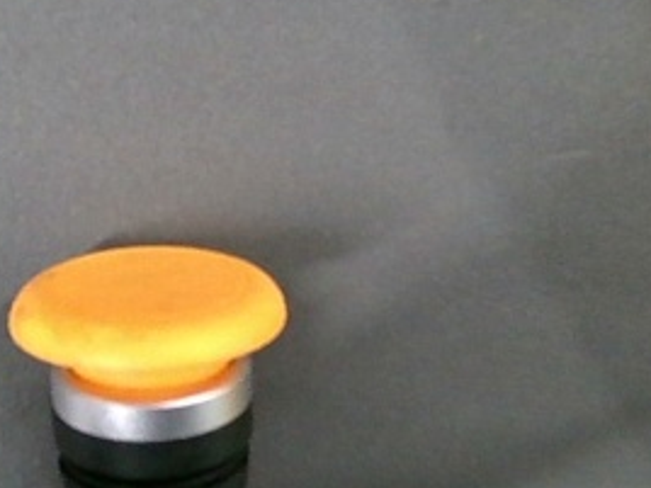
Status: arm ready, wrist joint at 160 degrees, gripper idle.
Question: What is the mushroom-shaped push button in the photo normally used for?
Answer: Pressing to control a machine

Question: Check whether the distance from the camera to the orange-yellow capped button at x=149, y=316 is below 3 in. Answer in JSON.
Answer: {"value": false}

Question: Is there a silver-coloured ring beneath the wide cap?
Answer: Yes, there is a silver-coloured ring beneath the cap.

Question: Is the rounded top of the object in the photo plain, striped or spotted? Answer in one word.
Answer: Plain

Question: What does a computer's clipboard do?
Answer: It temporarily holds data that has been copied or cut so it can be pasted elsewhere.

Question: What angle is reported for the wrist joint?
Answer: 160 degrees

